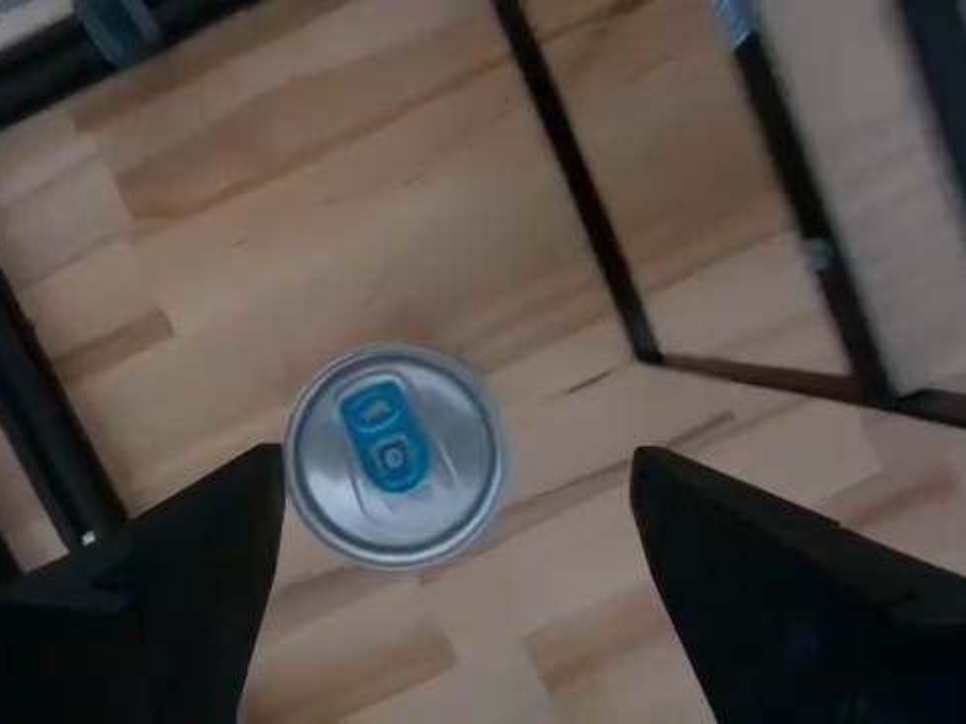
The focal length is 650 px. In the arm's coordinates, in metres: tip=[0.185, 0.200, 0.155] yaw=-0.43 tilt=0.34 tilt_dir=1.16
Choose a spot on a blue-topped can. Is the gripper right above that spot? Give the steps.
Blue-topped can: pixel (393, 457)
Where the gripper would land: (459, 451)
Gap right in the picture ~ -0.015 m
Gap up in the picture ~ -0.001 m
Picture right, in the arm's axes = (cos(yaw), sin(yaw)) = (cos(-0.43), sin(-0.43)) = (0.909, -0.417)
Picture up, in the arm's axes = (-sin(yaw), cos(yaw)) = (0.417, 0.909)
Move = gap right * picture right + gap up * picture up = -0.015 * (0.909, -0.417) + (-0.001) * (0.417, 0.909) = (-0.014, 0.005) m
New position = tip + move = (0.185, 0.200) + (-0.014, 0.005) = (0.171, 0.205) m
Length of the move = sqrt((-0.014)**2 + 0.005**2) = 0.015 m
Lined up (within 0.02 m)? 0.015 < 0.02, so yes
